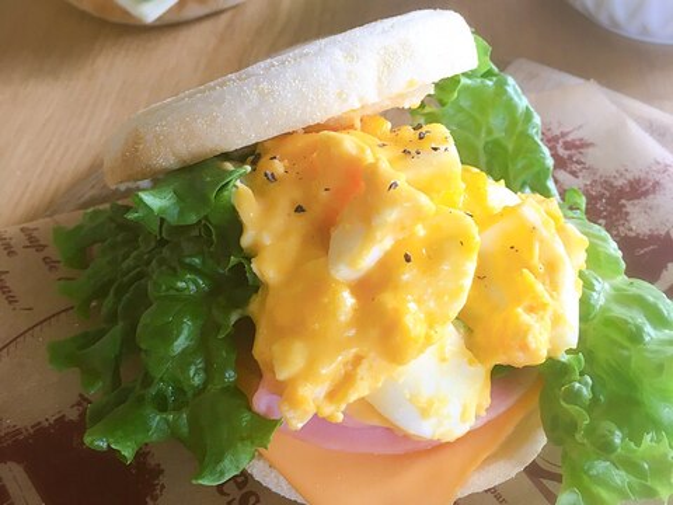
Side to side, the width of the egg white piece at (436, 392) is about 2.7 centimeters.
In this image, the depth of the egg white piece at (436, 392) is roughly 33.6 centimeters.
The pink ham slice is at a depth of 35.0 centimeters.
